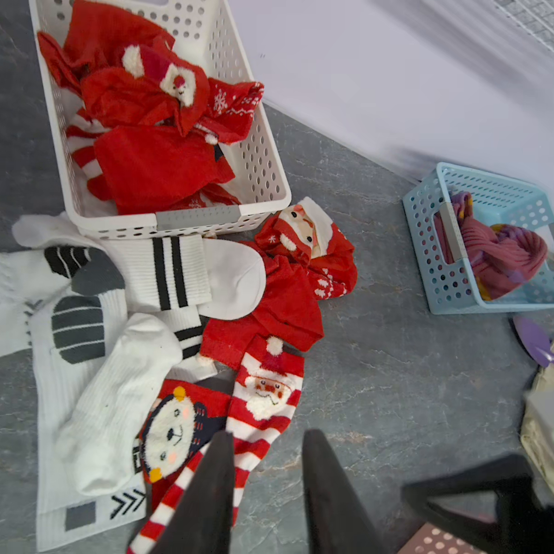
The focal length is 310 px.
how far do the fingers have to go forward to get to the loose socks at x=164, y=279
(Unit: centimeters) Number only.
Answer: 22.0
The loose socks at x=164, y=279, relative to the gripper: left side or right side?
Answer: left
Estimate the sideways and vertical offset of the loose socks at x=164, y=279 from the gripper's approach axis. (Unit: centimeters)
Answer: left: 9.8, down: 6.1
